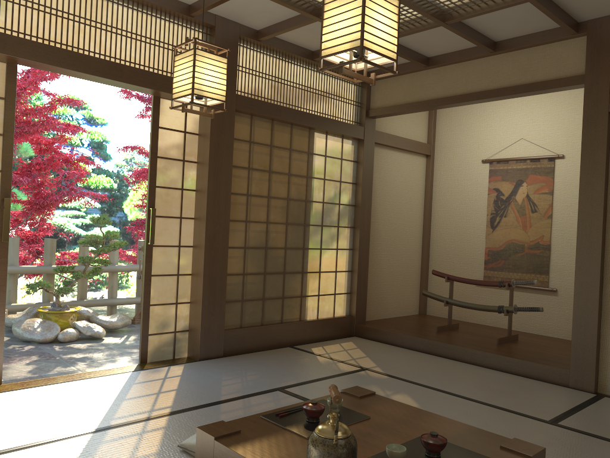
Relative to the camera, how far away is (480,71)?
5.06 meters

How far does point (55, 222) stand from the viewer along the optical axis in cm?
978

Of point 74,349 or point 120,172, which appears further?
point 120,172

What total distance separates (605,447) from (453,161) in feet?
14.0

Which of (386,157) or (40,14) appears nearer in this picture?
(40,14)

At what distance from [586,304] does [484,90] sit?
212 cm

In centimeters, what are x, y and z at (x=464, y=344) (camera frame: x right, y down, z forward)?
(155, 113, 513)

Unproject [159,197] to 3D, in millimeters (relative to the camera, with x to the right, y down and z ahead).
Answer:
(-1234, -265, 4477)

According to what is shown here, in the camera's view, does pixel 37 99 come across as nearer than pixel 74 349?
No

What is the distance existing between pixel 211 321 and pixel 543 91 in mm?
3531

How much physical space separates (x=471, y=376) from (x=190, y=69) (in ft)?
11.1

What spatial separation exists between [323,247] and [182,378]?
7.37 ft

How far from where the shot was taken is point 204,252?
15.0ft

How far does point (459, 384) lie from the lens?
421cm

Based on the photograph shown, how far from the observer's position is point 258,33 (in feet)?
16.0

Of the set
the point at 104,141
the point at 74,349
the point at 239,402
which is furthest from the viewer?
the point at 104,141

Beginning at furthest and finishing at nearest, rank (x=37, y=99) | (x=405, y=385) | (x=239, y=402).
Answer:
(x=37, y=99) → (x=405, y=385) → (x=239, y=402)

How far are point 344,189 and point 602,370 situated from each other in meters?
3.01

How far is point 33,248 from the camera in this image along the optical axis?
6.92m

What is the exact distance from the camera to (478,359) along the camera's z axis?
4902mm

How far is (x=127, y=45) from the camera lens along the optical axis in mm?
4129

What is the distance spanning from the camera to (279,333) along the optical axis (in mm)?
5252

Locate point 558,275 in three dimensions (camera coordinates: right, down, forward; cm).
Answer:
(277, 51, 578)
